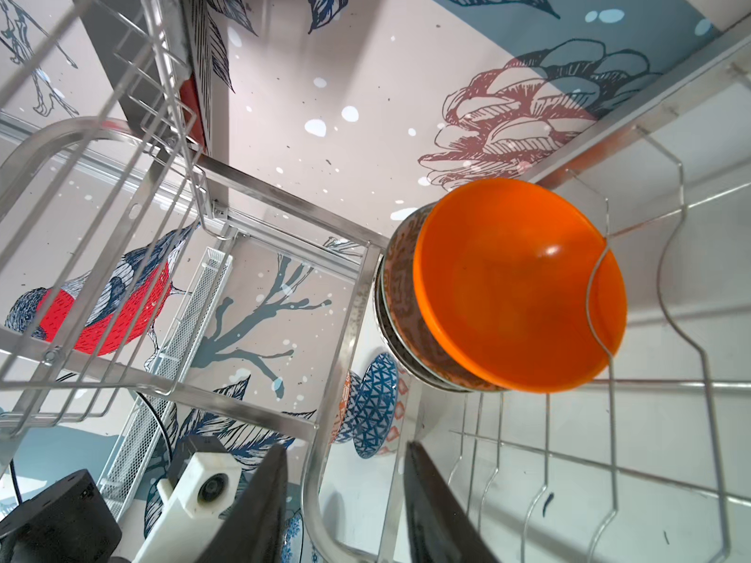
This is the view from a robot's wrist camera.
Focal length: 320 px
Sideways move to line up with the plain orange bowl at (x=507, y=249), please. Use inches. 4.0in to the right
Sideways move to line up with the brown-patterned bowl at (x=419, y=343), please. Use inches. 1.8in to the right
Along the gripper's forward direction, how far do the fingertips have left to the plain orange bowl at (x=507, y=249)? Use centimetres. approximately 11.9cm
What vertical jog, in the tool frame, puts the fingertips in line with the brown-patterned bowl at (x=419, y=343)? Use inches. 1.0in down
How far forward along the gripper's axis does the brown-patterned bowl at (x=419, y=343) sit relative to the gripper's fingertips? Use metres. approximately 0.083m
